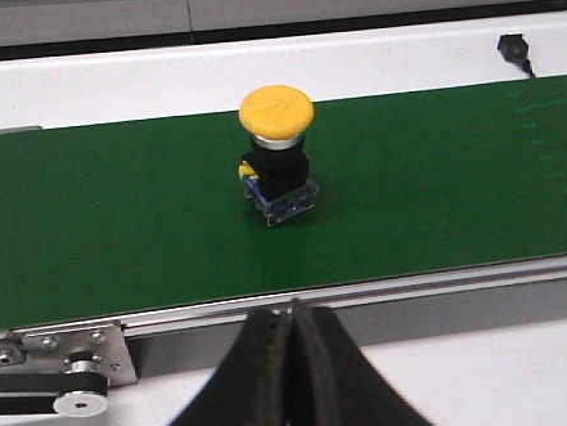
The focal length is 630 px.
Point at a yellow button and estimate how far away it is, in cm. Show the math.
Pixel: (275, 111)
Edge pixels: (239, 112), (313, 112)
Size in pixels = 313 - 239 = 74 px
True size ≈ 3.6 cm
Distance = focal length × true size / size in pixels = 630 × 3.6 / 74 = 30.6 cm
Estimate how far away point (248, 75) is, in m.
0.566
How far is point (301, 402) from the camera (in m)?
0.105
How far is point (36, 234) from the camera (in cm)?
36.1
